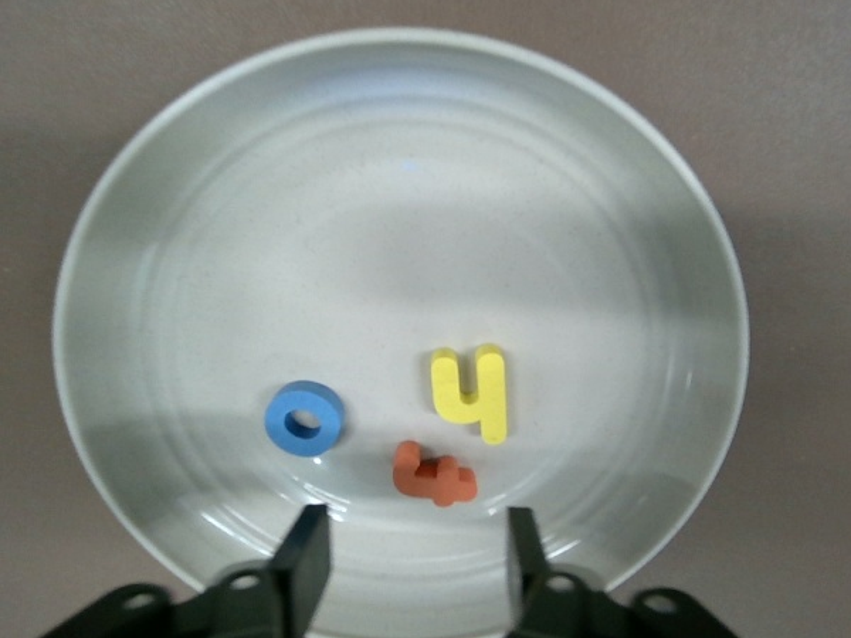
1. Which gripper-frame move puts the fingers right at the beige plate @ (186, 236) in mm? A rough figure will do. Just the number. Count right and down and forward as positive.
-67, -89, 3
